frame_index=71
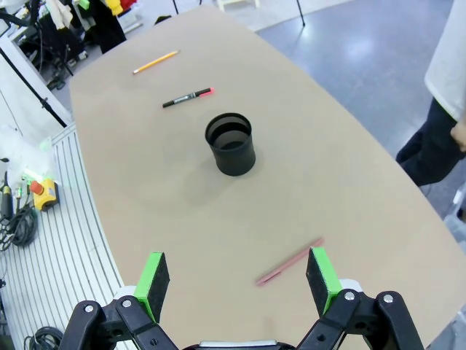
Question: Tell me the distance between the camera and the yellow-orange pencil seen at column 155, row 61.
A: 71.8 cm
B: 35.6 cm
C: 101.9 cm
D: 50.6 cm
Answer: A: 71.8 cm

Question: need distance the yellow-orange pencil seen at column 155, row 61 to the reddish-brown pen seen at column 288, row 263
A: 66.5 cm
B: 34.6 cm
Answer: A: 66.5 cm

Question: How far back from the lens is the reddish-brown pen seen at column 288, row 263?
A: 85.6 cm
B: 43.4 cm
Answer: B: 43.4 cm

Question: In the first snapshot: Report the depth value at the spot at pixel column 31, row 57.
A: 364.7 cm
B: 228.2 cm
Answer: B: 228.2 cm

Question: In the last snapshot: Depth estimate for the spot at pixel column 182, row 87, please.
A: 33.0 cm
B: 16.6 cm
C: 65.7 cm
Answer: C: 65.7 cm

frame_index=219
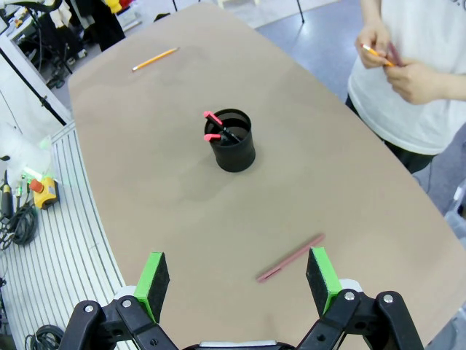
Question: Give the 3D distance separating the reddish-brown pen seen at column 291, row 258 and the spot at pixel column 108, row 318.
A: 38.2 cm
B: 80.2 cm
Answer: A: 38.2 cm

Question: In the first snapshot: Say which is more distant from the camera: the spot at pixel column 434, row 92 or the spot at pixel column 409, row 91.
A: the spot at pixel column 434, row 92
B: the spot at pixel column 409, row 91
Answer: B: the spot at pixel column 409, row 91

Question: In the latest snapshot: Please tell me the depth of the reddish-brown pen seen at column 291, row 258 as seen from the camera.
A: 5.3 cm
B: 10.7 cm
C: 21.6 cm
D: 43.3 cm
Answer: D: 43.3 cm

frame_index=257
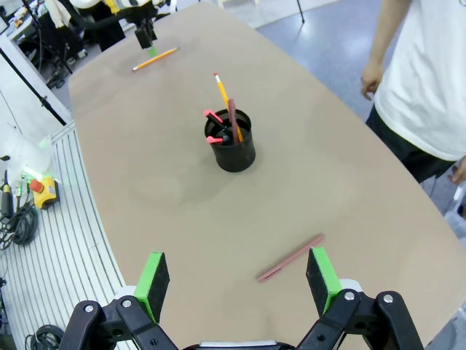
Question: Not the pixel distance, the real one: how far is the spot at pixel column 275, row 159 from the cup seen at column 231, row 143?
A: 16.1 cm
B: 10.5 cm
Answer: B: 10.5 cm

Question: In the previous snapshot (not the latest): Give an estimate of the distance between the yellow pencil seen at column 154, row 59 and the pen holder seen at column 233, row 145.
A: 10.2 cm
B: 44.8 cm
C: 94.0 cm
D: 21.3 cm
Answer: B: 44.8 cm

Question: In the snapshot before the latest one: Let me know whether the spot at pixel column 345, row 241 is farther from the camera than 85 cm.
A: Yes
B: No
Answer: B: No

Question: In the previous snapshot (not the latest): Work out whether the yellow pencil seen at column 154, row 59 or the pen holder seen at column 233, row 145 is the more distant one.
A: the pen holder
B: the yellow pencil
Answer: B: the yellow pencil

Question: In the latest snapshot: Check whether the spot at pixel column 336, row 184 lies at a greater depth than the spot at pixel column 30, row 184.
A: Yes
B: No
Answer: B: No

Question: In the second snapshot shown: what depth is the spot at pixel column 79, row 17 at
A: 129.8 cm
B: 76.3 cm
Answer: A: 129.8 cm

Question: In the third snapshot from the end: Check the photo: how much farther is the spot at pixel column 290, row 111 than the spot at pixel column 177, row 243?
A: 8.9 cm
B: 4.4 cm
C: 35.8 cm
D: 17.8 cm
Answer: A: 8.9 cm

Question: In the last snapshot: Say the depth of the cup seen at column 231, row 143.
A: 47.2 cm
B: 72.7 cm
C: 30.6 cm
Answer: A: 47.2 cm

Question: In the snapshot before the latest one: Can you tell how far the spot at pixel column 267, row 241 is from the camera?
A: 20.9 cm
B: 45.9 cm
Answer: B: 45.9 cm

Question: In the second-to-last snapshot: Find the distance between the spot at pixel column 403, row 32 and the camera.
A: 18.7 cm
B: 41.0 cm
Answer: B: 41.0 cm

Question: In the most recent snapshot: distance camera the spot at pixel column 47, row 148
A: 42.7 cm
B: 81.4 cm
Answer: B: 81.4 cm

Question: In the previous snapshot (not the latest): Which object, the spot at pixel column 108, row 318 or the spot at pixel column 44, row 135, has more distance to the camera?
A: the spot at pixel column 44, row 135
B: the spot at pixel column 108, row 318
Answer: A: the spot at pixel column 44, row 135

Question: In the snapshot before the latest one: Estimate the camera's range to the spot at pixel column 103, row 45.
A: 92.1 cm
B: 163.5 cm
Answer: B: 163.5 cm

